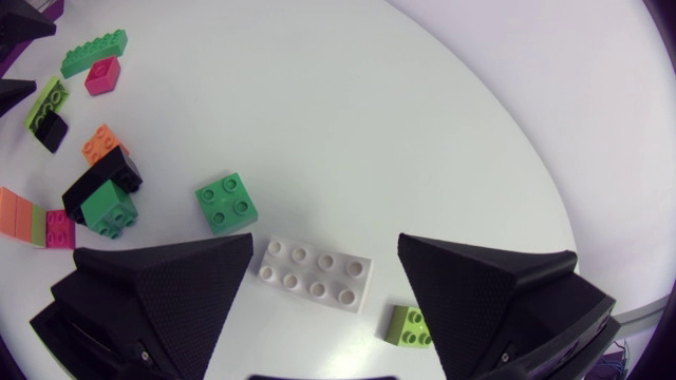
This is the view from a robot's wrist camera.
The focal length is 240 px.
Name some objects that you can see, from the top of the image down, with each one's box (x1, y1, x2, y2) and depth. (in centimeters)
- green toy brick: [195, 173, 258, 235], 13.8 cm
- white toy brick: [259, 236, 373, 314], 12.1 cm
- green toy brick: [386, 305, 432, 348], 14.2 cm

